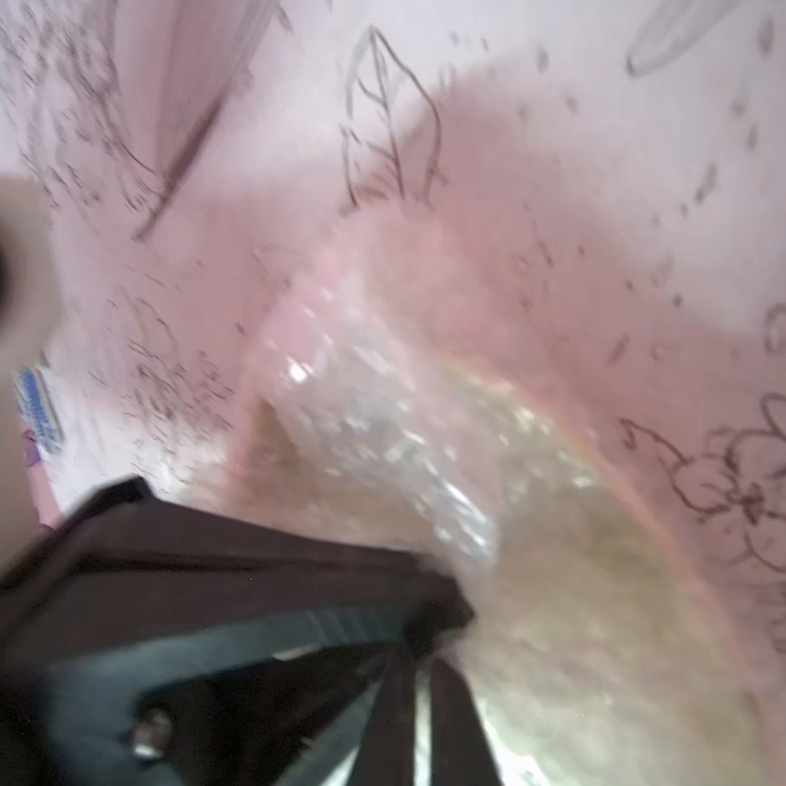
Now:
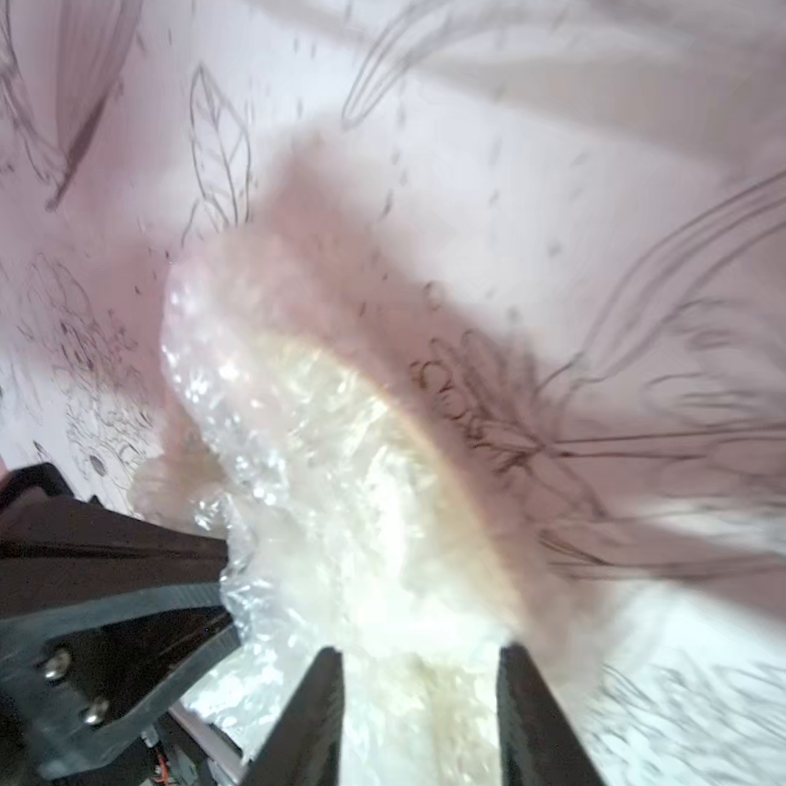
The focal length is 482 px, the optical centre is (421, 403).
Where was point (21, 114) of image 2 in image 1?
[115, 135]
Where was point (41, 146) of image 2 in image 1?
[135, 168]
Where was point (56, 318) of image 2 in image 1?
[133, 361]
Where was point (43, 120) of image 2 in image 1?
[141, 137]
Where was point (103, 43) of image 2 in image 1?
[229, 28]
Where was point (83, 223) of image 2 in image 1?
[177, 252]
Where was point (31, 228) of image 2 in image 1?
[114, 262]
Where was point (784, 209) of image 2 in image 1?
out of view
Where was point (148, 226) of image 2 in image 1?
[265, 249]
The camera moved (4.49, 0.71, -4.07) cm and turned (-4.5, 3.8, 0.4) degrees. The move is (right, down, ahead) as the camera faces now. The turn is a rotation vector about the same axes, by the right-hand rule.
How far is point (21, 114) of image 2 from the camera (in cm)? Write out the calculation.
In image 1: (115, 135)
Lens distortion: small, but non-square pixels can throw off triangulation
Depth ≈ 21.7 cm
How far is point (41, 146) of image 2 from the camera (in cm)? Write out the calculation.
In image 1: (135, 168)
Lens distortion: small, but non-square pixels can throw off triangulation
Depth ≈ 21.5 cm
